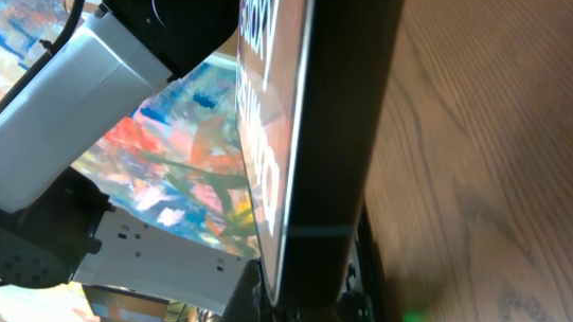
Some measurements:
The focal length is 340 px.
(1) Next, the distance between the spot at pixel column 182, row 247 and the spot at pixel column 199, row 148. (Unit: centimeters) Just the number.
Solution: 75.8
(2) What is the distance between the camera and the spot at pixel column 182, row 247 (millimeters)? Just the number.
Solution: 337
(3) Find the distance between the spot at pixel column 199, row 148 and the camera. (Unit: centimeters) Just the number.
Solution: 106.6
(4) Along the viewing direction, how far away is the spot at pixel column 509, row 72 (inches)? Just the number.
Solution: 13.7
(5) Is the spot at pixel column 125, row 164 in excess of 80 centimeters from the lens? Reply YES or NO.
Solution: YES
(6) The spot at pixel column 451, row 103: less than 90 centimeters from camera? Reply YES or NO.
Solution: YES
